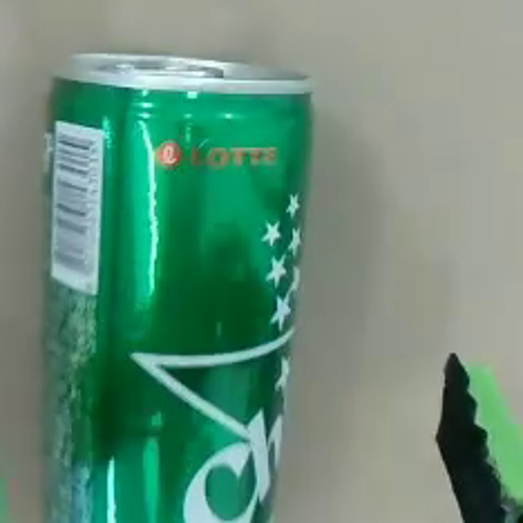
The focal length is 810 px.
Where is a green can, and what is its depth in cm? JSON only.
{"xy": [166, 356], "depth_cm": 14.2}
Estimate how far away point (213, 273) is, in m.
0.141
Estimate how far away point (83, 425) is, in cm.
15.0
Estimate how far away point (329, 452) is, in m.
0.212
